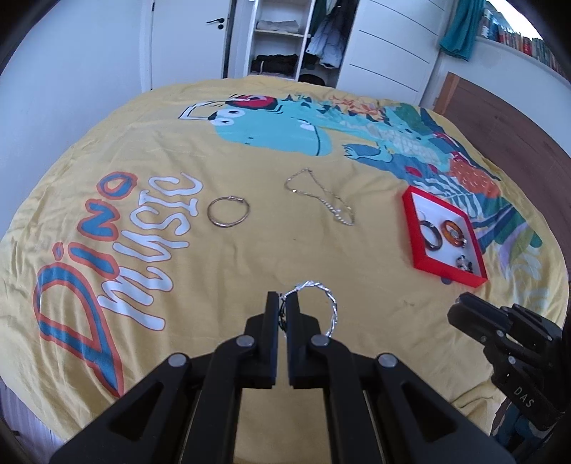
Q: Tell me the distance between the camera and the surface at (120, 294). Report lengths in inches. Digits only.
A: 8.5
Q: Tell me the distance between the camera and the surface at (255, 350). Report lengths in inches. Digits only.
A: 3.0
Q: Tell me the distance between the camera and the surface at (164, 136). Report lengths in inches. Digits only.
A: 18.2
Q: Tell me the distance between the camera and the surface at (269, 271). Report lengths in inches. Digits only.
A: 11.4
